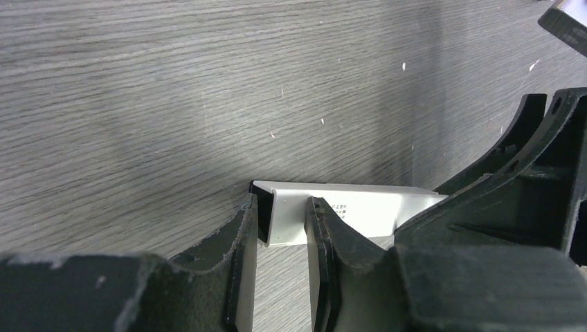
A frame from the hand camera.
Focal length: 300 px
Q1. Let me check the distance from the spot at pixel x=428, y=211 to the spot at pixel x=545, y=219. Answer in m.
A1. approximately 0.054 m

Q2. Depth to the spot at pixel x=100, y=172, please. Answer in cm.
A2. approximately 11.8 cm

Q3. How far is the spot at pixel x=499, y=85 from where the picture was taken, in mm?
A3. approximately 296 mm

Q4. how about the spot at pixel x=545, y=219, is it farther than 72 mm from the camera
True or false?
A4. true

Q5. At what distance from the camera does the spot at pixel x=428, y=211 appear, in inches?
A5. approximately 7.1 in

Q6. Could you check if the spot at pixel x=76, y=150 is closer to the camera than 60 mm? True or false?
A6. false

